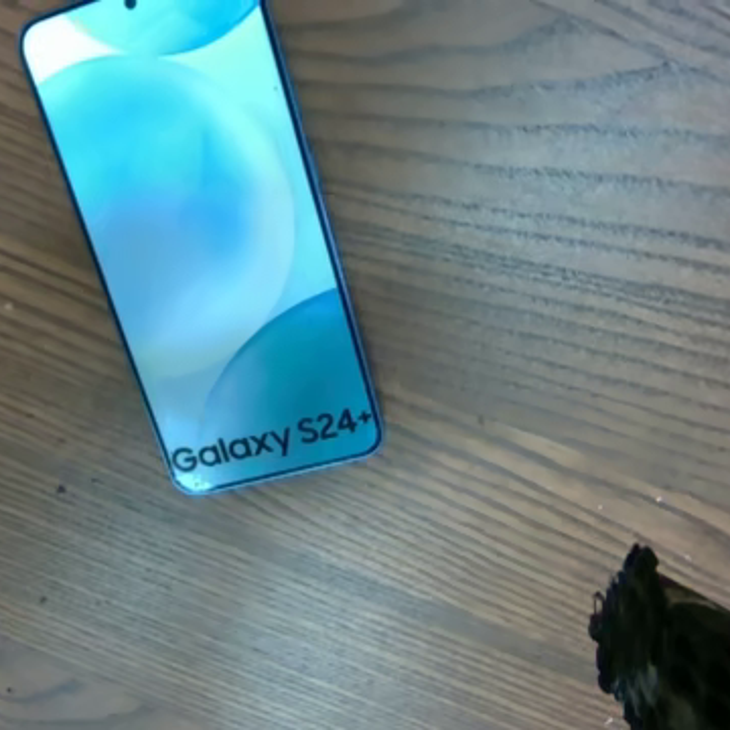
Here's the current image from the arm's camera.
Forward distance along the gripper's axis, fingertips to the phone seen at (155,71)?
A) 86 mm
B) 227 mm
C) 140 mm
C
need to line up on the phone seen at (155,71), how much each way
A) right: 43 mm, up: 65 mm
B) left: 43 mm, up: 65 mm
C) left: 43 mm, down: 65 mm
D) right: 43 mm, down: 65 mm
B
